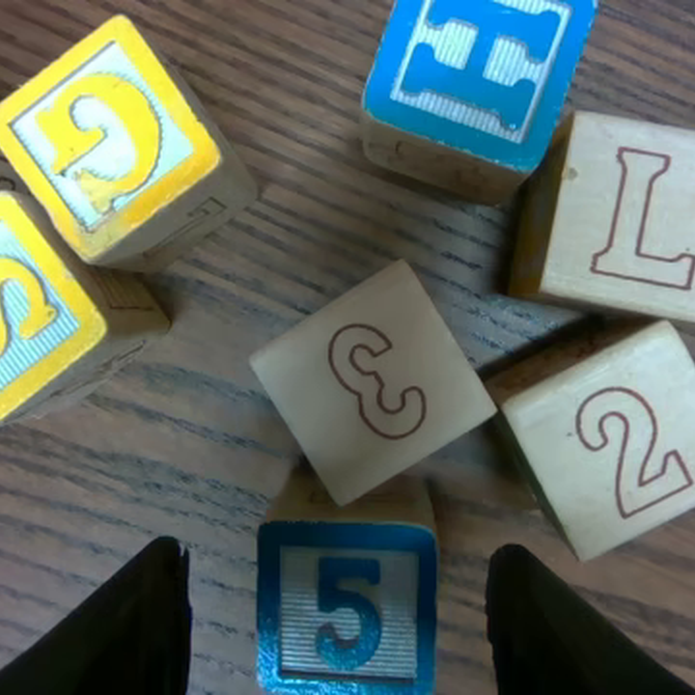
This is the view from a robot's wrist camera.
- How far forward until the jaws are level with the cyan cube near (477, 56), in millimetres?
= 35
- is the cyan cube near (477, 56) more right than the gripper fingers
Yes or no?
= yes
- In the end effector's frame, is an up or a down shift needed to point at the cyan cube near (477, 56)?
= up
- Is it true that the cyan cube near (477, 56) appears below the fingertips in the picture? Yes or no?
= no
